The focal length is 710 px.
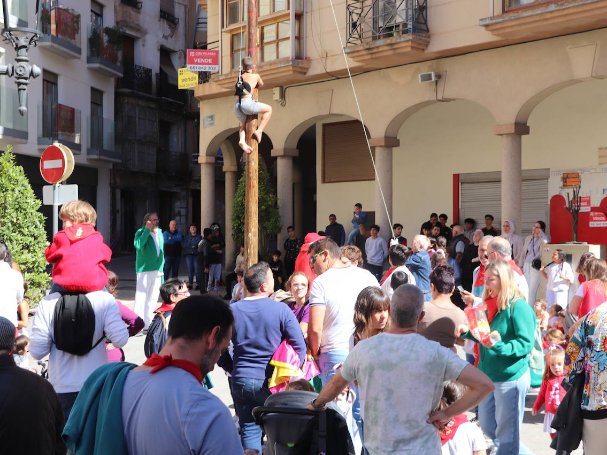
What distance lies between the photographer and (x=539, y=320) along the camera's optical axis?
8738 millimetres

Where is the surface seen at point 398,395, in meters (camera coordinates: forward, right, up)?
(3.54, 0.47, -0.83)

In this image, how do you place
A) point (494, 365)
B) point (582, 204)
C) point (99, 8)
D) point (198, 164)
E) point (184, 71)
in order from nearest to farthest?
point (494, 365), point (582, 204), point (184, 71), point (99, 8), point (198, 164)

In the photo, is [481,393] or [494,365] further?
[494,365]

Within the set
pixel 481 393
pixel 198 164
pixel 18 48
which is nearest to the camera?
pixel 481 393

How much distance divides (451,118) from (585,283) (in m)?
11.5

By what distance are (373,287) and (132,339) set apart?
7446 mm

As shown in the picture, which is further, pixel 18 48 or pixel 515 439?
pixel 18 48

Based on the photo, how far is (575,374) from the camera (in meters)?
4.33

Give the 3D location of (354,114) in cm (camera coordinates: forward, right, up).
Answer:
(1696, 121, 270)

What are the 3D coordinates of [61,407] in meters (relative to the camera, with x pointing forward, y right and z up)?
(3.61, -1.22, -0.90)

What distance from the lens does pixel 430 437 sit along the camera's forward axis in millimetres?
3554

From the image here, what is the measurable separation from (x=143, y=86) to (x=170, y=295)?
26357 mm

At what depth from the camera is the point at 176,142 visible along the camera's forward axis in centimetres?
3372

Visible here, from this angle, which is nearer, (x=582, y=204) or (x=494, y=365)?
(x=494, y=365)

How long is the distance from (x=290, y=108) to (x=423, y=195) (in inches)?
161

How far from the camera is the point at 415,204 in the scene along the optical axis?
18408 millimetres

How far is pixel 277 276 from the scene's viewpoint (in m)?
17.1

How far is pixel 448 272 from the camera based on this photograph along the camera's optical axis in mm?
5297

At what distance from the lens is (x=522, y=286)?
630cm

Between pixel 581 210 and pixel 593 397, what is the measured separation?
11719 millimetres

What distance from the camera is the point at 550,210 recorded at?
15729 millimetres

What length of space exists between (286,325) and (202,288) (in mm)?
13239
